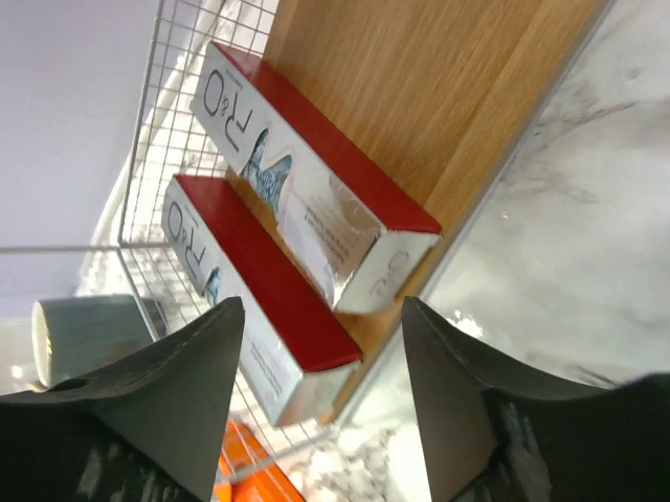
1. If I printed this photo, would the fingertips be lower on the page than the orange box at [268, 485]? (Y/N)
N.
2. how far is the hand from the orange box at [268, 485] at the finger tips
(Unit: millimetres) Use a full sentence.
Distance from the claw tips to the orange box at [268, 485] is estimated at 218 millimetres.
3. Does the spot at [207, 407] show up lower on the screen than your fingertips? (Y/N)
Y.
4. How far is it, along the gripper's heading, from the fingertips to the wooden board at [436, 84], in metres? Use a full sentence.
The axial distance from the jaws to the wooden board at [436, 84] is 0.096 metres.
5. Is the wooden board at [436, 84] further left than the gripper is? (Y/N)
N
